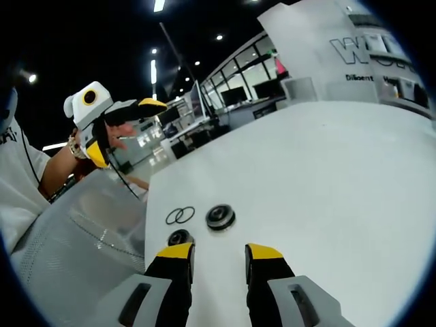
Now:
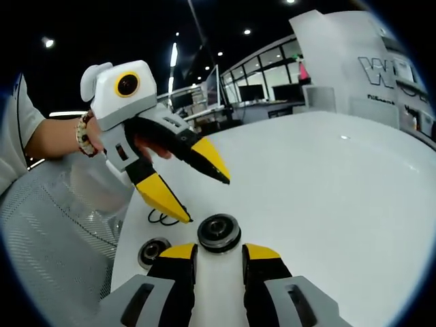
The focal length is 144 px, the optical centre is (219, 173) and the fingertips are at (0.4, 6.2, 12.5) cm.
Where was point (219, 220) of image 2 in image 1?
[219, 207]
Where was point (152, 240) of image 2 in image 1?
[174, 232]
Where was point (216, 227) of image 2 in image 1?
[217, 212]
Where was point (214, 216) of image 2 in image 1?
[215, 206]
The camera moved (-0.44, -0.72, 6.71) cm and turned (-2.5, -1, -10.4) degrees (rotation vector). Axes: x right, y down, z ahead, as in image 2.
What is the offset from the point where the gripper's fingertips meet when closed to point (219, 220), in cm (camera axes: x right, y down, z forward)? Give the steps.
Same point in image 1: (219, 207)
Lens distortion: small
Without the rotation = (219, 207) rotated by (2.5, 1, 10.4) degrees = (216, 200)
Disparity in y = 200 − 220 = -20 px
Pixels from centre = 200 − 173 = 27 px
Depth = (focal length × move down − pixels from centre × move ahead) / disparity = (144 × (-0.72) − 27 × 6.71) / (-20) = (-103.68 − 181.17) / (-20) = -284.85 / (-20) = 14.2 cm
Right of the camera ≈ 0.0 cm
Down from the camera ≈ 4.8 cm
Offset = (right, down, depth) − fingertips = (0.0, 4.8, 14.2) − (0.4, 6.2, 12.5) = (-0.4, -1.4, 1.7) cm
Between the fingers? no
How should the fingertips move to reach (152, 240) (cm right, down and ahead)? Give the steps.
Same point in image 1: (174, 232)
Lens distortion: too large to triangulate
Estimated depth ≈ 13.1 cm
Right of the camera ≈ -7.3 cm
Down from the camera ≈ 7.1 cm
Offset = (right, down, depth) − fingertips = (-7.3, 7.1, 13.1) − (0.4, 6.2, 12.5) = (-7.7, 0.9, 0.6) cm
Between the fingers? no
